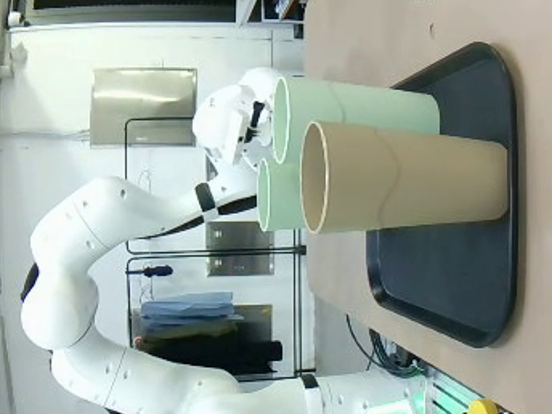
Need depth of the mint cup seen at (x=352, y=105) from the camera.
542 mm

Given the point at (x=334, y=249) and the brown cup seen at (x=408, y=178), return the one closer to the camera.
the brown cup seen at (x=408, y=178)

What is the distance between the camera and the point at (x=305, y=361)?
4509 mm

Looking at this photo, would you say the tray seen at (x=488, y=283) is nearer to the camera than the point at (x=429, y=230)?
yep

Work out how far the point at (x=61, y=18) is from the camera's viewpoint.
4614 mm

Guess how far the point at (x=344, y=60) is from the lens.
901 mm

